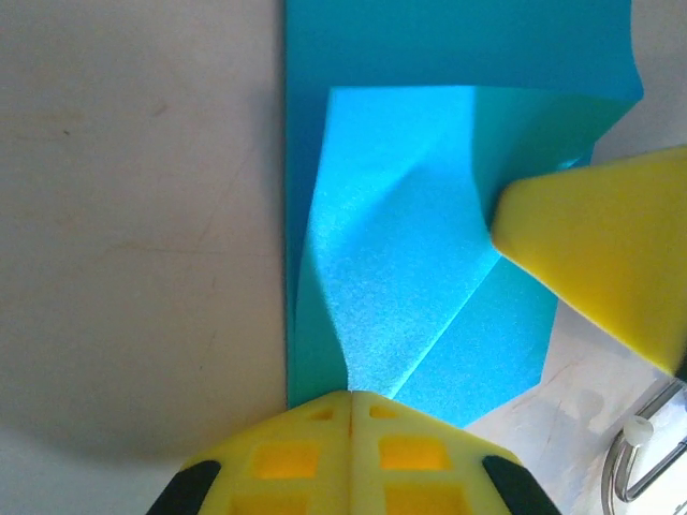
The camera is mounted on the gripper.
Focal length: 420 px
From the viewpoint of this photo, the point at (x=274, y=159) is 6.6 cm away.
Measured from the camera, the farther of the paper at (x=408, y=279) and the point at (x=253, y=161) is the paper at (x=408, y=279).
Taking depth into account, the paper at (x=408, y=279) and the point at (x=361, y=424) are 3.1 cm apart.
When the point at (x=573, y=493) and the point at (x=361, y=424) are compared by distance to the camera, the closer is the point at (x=361, y=424).
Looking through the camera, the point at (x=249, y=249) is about 6.8 cm away.
